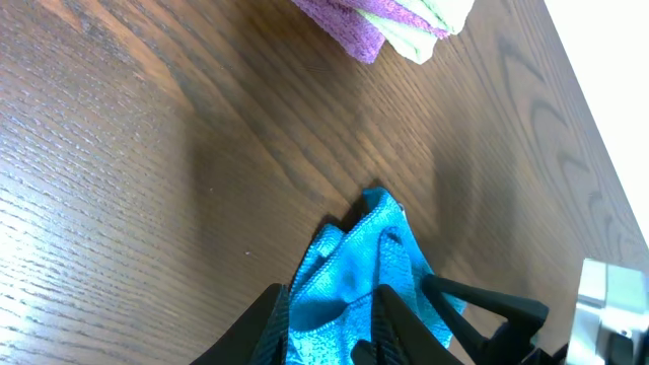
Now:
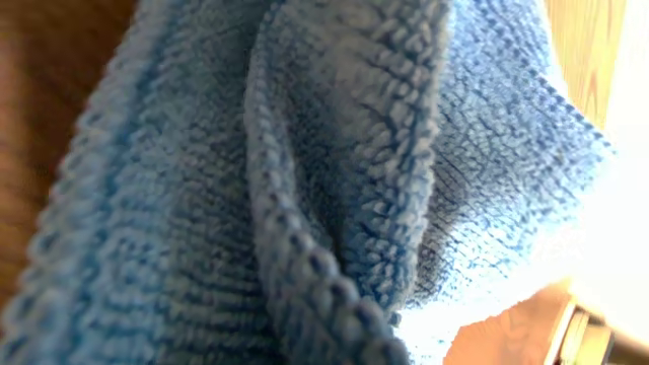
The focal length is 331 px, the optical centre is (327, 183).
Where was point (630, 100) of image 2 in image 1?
[626, 144]
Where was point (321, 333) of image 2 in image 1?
moved
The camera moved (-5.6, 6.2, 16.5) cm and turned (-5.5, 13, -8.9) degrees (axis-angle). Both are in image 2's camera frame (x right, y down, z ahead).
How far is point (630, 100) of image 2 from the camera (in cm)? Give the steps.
Same point in image 1: (626, 144)
Lens distortion: small
With the camera's turn undone = (626, 144) rotated by (5.5, -13, 8.9) degrees = (517, 155)
Shift in x = 517 - 630 = -113 px
Pixels from centre = 517 - 327 = 190 px
Depth = (focal length · move right - pixels from centre · move ahead) / shift = (331 · (-5.6) - 190 · 16.5) / (-113) = (-1853.6 - 3135) / (-113) = -4988.6 / (-113) = 44.1 cm
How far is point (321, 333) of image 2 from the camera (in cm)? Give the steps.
Same point in image 1: it moved, so can't triangulate
Depth ≈ 5.6 cm
